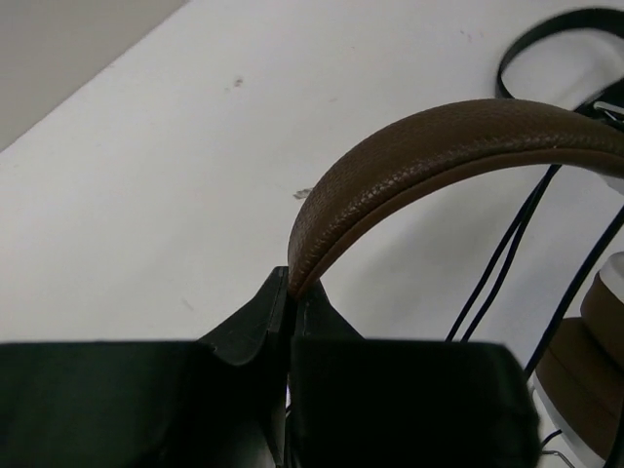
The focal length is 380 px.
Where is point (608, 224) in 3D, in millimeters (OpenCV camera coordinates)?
(289, -13, 369)

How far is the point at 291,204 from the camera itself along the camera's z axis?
0.412 metres

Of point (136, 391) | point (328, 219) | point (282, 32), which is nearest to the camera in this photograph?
point (136, 391)

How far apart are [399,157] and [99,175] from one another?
44.7 cm

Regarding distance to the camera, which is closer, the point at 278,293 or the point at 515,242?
the point at 278,293

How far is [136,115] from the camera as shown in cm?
46.1

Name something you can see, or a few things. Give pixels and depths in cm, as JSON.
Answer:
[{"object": "brown headband", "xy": [419, 146], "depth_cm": 9.5}]

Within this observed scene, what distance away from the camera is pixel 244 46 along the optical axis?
1.527 feet

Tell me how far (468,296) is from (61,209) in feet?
1.505

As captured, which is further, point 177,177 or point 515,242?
point 177,177

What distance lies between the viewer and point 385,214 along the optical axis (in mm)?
99

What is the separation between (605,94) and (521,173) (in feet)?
0.319

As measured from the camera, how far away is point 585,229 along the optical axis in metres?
0.371

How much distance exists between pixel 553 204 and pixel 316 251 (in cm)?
36.6

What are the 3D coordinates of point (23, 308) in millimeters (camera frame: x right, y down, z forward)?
(-319, 79, 420)

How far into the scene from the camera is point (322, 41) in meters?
0.454

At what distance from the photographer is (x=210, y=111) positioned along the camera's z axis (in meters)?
0.450

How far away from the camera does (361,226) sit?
0.101 m
